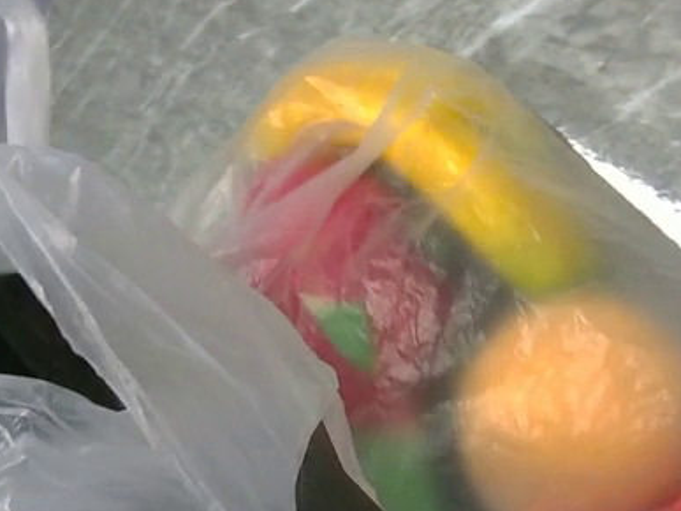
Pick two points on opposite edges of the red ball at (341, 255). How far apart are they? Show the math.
Physical size ≈ 10.6 cm
Edges: (273, 162), (430, 375)
Size in pixels = √((430 − 273)² + (375 − 162)²) = 265 px
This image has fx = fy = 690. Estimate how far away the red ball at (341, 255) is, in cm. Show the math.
Distance from the camera = focal length × physical size / size in pixels = 690 × 10.6 / 265 = 27.6 cm
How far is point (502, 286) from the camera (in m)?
0.23
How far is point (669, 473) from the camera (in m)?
0.20
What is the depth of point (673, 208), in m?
0.26
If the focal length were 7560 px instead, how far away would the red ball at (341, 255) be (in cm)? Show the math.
Distance from the camera = focal length × physical size / size in pixels = 7560 × 10.6 / 265 = 302.4 cm
